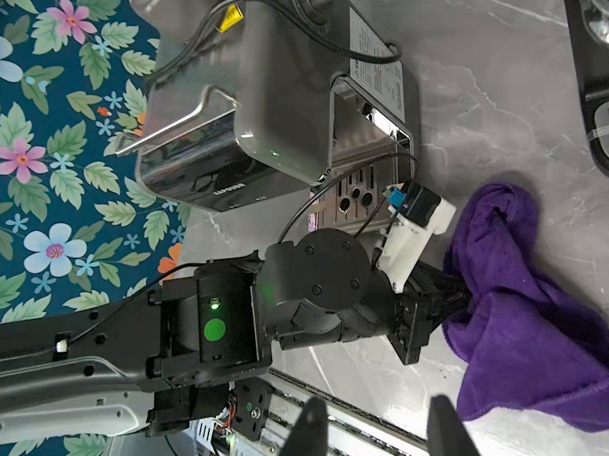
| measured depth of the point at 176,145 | 32 centimetres |
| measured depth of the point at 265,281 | 27 centimetres |
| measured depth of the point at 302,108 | 30 centimetres |
